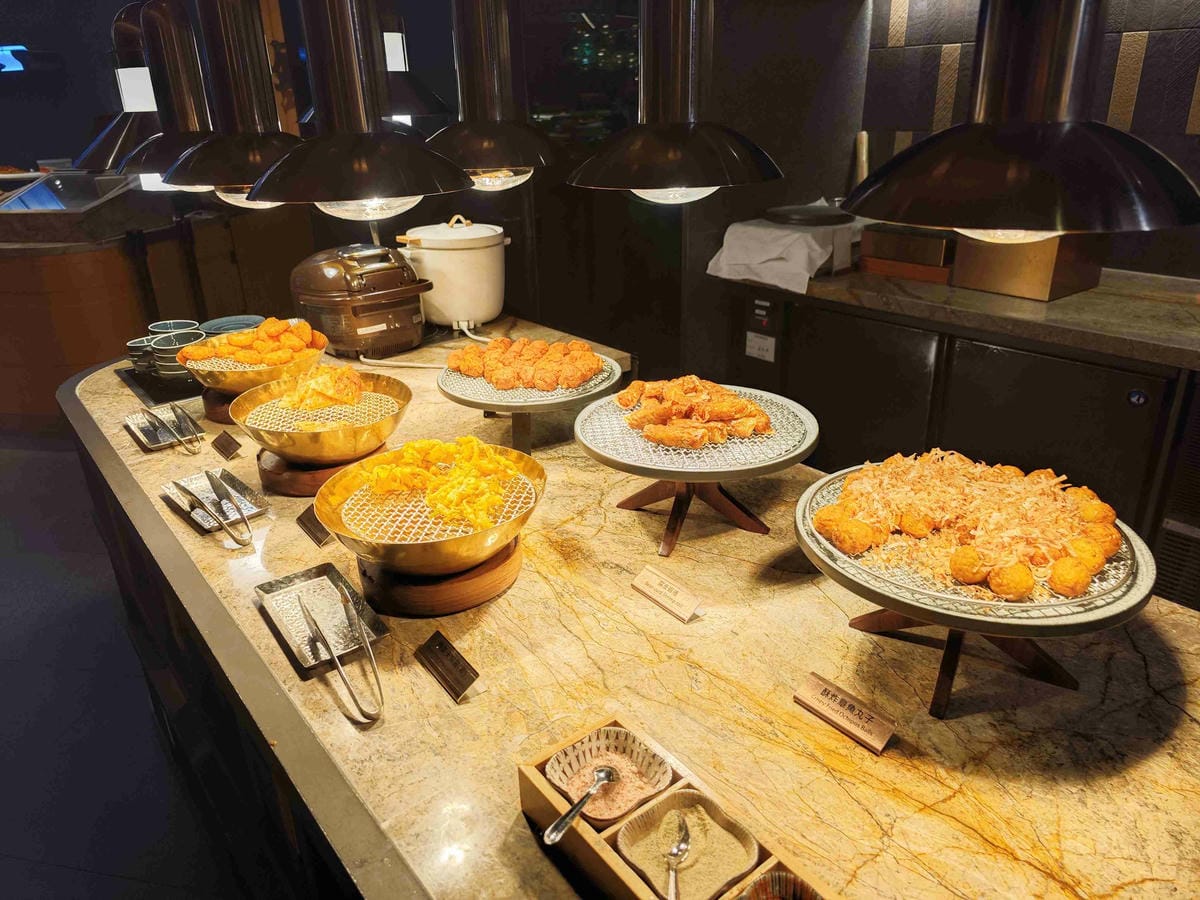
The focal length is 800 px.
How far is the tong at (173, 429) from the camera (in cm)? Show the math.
Opposite edges: (141, 434), (204, 434)
Real size ≈ 11.5 cm
Size in the image = 204 - 141 = 63 px
Distance from the camera = focal length * real size / size in the image = 800 * 11.5 / 63 = 146.0 cm
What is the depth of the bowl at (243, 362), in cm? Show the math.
Opposite edges: (192, 376), (322, 333)
Real size ≈ 28.3 cm
Size in the image = sqrt((322 - 192)^2 + (376 - 333)^2) = 137 px
Distance from the camera = focal length * real size / size in the image = 800 * 28.3 / 137 = 165.3 cm
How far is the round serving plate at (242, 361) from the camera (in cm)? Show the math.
Opposite edges: (193, 378), (319, 331)
Real size ≈ 27.9 cm
Size in the image = sqrt((319 - 193)^2 + (378 - 331)^2) = 134 px
Distance from the camera = focal length * real size / size in the image = 800 * 27.9 / 134 = 166.6 cm
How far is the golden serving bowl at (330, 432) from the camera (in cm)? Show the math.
Opposite edges: (231, 417), (411, 398)
Real size ≈ 31.1 cm
Size in the image = sqrt((411 - 231)^2 + (417 - 398)^2) = 181 px
Distance from the camera = focal length * real size / size in the image = 800 * 31.1 / 181 = 137.5 cm
